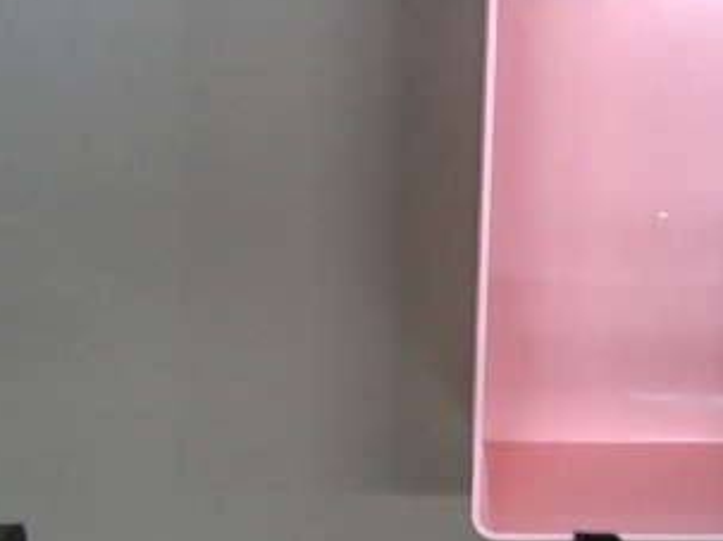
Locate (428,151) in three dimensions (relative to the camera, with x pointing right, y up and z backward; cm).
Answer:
(4.1, 7.3, -55.8)

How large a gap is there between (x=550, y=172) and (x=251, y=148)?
18.2 centimetres

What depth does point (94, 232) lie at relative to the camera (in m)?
0.575

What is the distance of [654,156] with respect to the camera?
556 mm

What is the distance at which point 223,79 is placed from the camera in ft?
1.802

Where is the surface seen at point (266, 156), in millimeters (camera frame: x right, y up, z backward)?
(-58, 70, -561)

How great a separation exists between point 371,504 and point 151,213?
0.239 meters

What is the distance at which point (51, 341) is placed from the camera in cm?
59.5

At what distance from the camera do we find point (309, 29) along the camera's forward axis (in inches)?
21.27

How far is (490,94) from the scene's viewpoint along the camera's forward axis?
46.7 centimetres

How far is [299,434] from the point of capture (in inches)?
23.98

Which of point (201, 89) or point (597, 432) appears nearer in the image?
point (201, 89)

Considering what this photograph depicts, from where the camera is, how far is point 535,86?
1.793 ft

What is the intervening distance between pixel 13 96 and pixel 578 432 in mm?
413

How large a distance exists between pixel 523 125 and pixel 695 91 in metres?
0.104

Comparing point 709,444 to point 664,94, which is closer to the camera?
point 664,94

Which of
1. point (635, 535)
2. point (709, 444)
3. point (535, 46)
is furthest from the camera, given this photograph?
point (709, 444)

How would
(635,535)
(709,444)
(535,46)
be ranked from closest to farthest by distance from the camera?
1. (635,535)
2. (535,46)
3. (709,444)

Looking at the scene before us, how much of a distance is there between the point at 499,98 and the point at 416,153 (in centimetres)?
6.0

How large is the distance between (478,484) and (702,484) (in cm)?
14.5

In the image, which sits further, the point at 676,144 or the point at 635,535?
the point at 676,144

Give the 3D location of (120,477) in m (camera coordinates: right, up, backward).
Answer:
(-0.159, -0.136, -0.619)

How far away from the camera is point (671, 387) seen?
59.5 cm
